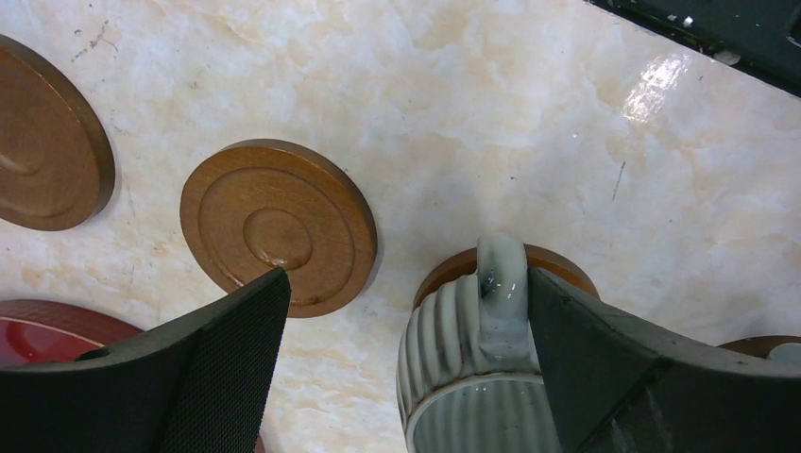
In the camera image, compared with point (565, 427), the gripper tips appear higher.
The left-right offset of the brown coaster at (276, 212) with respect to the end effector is 7.1 centimeters left.
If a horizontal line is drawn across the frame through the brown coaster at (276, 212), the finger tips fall below it.
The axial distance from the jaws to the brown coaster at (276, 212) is 6.6 centimeters.
